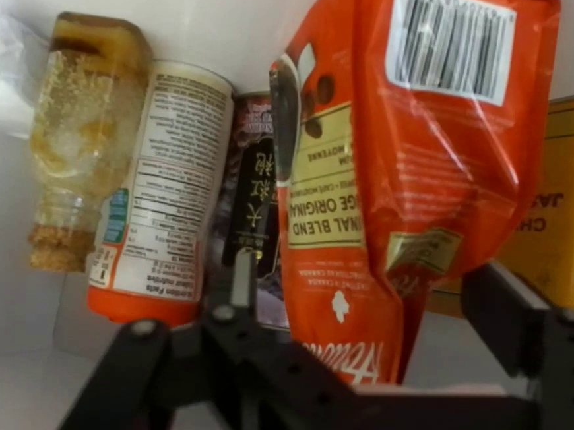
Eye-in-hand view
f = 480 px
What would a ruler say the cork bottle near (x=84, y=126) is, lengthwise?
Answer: 4.7 inches
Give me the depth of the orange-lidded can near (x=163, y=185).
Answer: 10.1 inches
